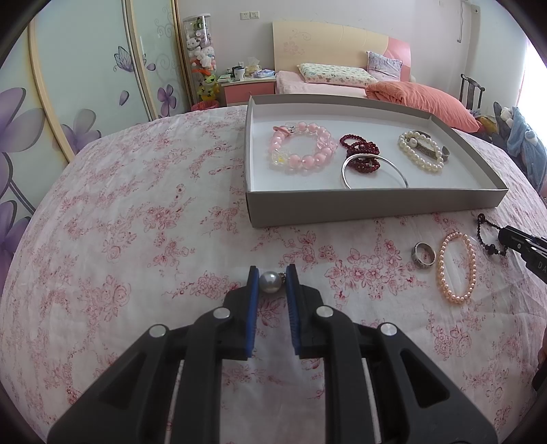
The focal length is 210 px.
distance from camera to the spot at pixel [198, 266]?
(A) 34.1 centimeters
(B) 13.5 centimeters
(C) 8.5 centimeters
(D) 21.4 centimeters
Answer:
B
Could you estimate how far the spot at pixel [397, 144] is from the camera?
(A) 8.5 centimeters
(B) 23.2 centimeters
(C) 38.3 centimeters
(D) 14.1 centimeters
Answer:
B
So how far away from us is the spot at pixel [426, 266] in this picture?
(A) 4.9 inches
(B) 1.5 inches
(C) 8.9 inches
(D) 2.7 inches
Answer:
A
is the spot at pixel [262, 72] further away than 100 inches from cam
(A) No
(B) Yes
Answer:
A
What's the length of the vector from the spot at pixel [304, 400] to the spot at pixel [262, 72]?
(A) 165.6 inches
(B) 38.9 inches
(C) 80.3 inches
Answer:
C
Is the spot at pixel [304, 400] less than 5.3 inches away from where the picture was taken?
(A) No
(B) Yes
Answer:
B
